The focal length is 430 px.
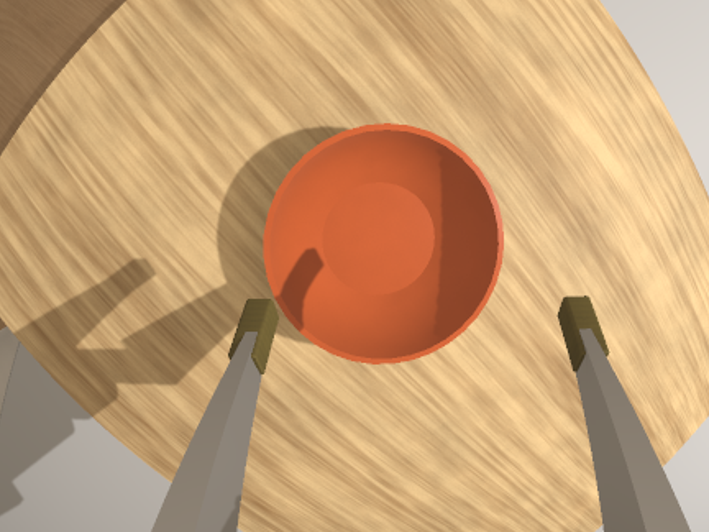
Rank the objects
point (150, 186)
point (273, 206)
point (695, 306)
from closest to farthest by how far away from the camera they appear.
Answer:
point (273, 206)
point (150, 186)
point (695, 306)

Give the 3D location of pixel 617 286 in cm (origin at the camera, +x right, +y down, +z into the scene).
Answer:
(17.8, 1.3, 25.0)

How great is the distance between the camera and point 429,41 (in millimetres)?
209

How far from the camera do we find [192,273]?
224mm

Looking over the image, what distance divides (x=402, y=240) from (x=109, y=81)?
0.19 meters

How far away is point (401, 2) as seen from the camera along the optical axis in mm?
203

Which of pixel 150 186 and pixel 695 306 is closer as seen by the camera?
pixel 150 186

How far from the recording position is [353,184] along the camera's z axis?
217 mm

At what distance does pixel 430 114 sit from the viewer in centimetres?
21.8

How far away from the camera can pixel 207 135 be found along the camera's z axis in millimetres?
210

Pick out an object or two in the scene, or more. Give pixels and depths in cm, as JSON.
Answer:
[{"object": "bowl", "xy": [383, 243], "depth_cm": 22.6}]

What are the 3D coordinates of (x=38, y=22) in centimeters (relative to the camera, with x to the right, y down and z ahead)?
(-78.0, -57.0, 71.0)

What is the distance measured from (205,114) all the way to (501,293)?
0.643 ft

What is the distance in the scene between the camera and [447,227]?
223mm

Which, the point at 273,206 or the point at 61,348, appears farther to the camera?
the point at 61,348

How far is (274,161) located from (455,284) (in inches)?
4.54

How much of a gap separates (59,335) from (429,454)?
0.25 metres

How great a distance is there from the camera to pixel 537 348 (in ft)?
0.83
